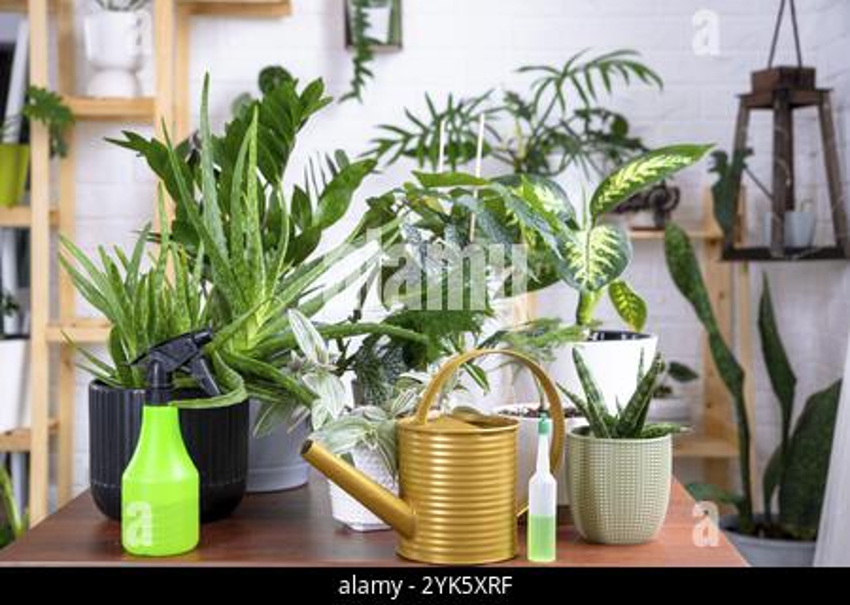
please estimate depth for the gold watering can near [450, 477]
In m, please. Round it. I'd estimate 2.0 m.
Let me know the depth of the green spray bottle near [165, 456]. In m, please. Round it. Approximately 2.0 m.
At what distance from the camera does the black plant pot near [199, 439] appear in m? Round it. Somewhere near 2.1 m.
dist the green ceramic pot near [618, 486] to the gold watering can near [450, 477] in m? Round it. Just about 0.2 m.
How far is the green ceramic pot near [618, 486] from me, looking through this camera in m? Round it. Its depth is about 2.0 m.
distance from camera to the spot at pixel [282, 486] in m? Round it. Close to 2.4 m.
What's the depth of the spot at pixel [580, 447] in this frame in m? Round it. The camera is 2.1 m from the spot at pixel [580, 447].
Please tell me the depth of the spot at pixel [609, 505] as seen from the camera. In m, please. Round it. The spot at pixel [609, 505] sits about 2.0 m away.
